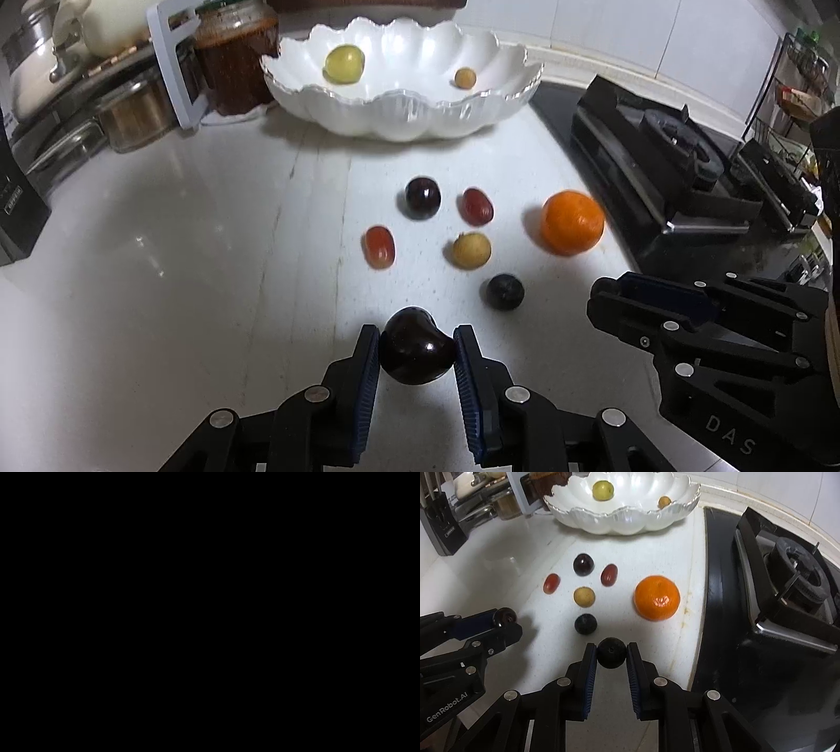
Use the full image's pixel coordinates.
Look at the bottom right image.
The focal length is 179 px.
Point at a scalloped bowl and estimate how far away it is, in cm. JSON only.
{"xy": [623, 522], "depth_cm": 20.8}
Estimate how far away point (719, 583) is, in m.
0.187
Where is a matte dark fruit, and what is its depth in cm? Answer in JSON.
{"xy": [611, 653], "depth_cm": 11.5}
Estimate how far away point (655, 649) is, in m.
0.156
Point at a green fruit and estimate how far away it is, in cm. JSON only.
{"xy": [603, 490], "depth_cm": 32.7}
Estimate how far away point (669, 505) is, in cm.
18.5
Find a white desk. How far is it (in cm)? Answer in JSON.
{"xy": [464, 562], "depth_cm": 32.5}
